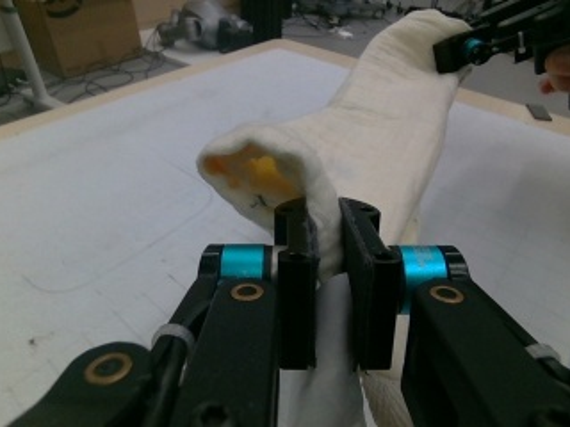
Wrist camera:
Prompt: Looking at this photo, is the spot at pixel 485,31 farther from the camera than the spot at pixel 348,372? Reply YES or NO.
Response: YES

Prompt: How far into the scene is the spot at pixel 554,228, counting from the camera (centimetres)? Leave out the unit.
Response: 30.2

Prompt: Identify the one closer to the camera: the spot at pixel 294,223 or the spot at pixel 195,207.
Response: spot at pixel 294,223

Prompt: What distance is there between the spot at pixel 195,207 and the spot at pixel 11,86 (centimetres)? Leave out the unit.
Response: 212.8

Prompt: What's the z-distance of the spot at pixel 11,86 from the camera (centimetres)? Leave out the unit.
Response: 189.0

